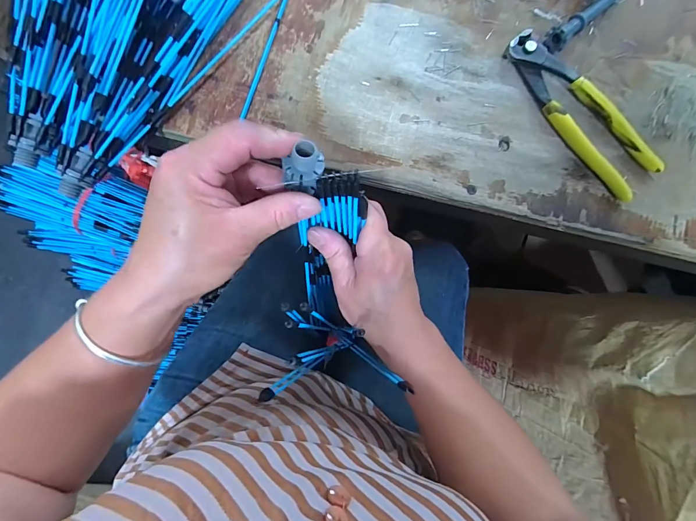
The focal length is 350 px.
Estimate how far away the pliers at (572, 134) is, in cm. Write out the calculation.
Opposite edges: (522, 31), (653, 172)
Real span across the line of sight ≈ 16.7 cm
Span in pixels = √((653 - 522)² + (172 - 31)²) = 192 px
Depth = focal length × real span / span in pixels = 350 × 16.7 / 192 = 30.4 cm
